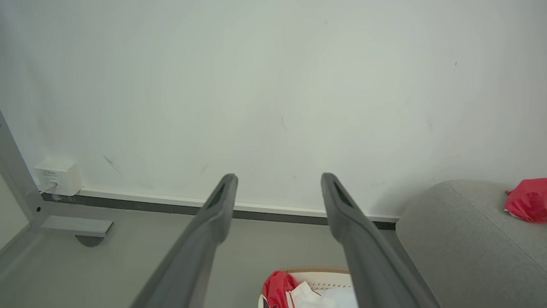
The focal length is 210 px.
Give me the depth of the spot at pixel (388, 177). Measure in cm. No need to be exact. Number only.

69

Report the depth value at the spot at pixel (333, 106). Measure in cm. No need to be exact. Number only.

55

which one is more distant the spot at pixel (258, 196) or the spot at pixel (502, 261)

spot at pixel (258, 196)

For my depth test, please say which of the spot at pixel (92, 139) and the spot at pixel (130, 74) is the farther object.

spot at pixel (92, 139)

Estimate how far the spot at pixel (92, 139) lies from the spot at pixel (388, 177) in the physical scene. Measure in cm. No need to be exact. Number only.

90

